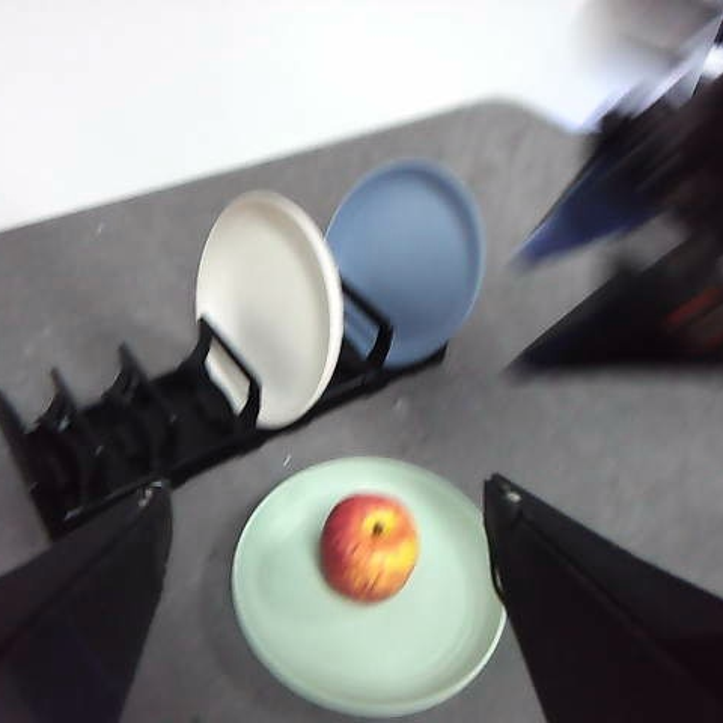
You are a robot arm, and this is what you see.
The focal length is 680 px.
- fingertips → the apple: 14.3 in.
